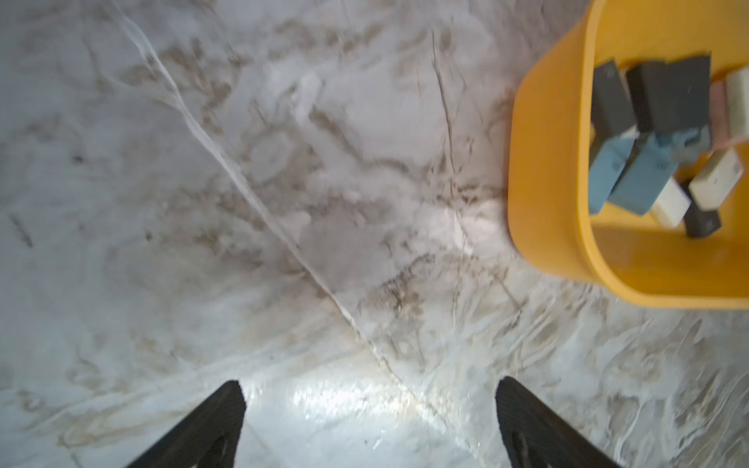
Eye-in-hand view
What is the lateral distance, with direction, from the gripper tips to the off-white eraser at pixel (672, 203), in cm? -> 23.6 centimeters to the right.
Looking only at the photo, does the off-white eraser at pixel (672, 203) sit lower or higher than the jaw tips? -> Higher.
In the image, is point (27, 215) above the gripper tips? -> Yes.
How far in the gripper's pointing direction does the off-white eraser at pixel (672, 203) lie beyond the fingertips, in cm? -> Approximately 13.4 centimeters.
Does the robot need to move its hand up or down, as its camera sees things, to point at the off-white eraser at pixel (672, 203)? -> Up.
